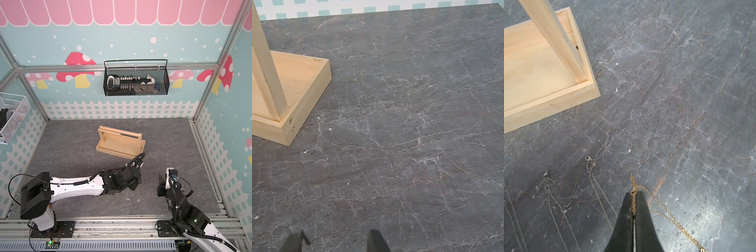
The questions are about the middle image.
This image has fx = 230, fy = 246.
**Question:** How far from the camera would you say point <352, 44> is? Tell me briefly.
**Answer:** Looks like 48.9 cm.

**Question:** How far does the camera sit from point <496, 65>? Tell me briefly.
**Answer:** Around 43.9 cm.

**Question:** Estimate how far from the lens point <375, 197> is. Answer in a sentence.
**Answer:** I'd estimate 27.0 cm.

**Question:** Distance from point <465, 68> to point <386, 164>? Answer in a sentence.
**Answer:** I'd say 23.7 cm.

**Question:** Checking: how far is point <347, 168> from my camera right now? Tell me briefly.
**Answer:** Around 29.3 cm.

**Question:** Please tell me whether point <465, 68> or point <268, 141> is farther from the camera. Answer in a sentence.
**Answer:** The farther one is point <465, 68>.

